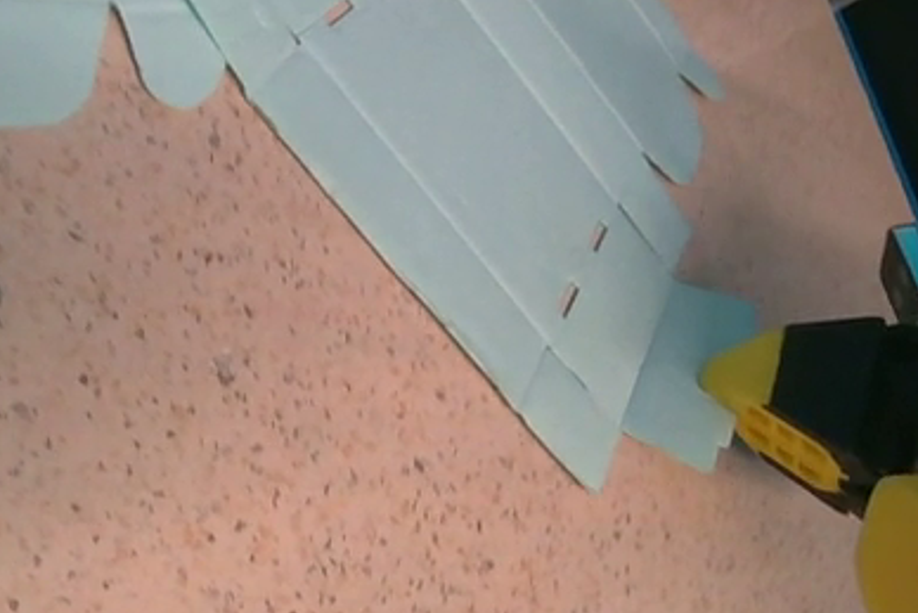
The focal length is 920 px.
[request] The paper box at [443, 124], left of the hand or right of it?
[A] right
[B] left
[reply] [A] right
[request] Along the approach direction, how far is the paper box at [443, 124] past the fingertips?
[A] 20.5 in
[B] 10.5 in
[reply] [B] 10.5 in
